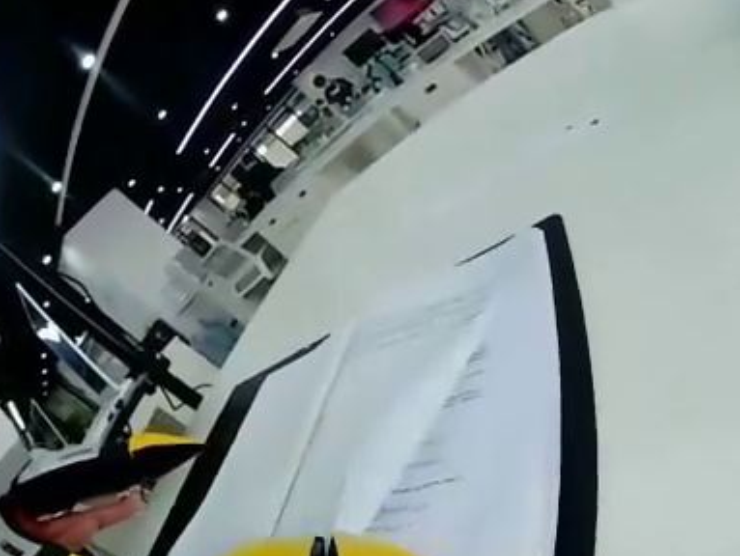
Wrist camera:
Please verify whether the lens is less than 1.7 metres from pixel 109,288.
no
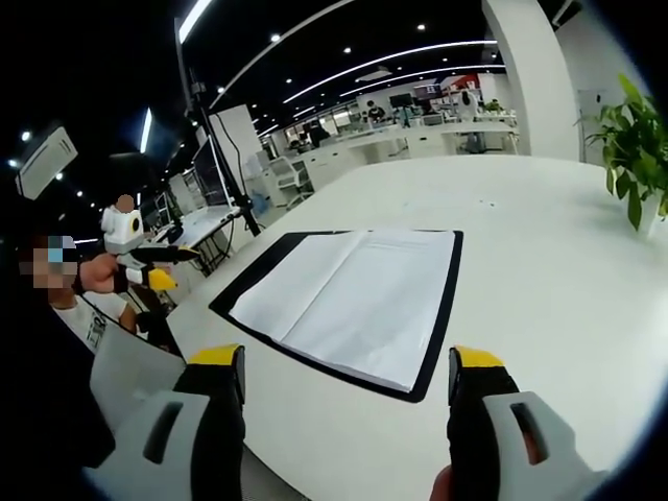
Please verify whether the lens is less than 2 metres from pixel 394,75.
no
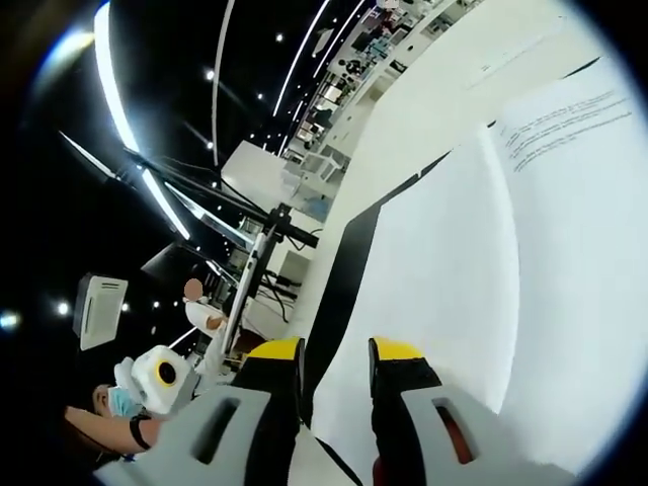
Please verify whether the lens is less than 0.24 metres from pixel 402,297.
yes
